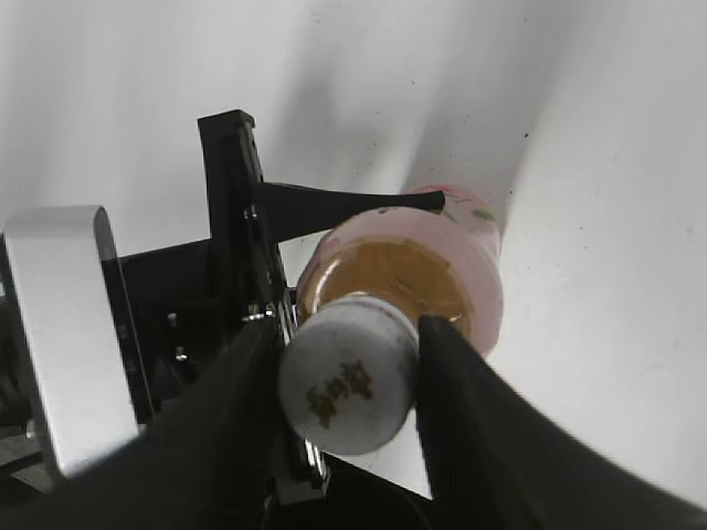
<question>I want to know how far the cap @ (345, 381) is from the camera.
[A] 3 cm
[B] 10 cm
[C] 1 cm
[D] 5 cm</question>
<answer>B</answer>
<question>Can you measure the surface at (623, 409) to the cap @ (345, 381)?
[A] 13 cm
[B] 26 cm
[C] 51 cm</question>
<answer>B</answer>
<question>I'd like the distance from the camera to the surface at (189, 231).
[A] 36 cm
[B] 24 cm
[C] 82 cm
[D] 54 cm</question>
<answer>A</answer>
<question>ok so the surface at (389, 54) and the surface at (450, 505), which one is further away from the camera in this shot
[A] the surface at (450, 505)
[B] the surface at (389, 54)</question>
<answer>B</answer>
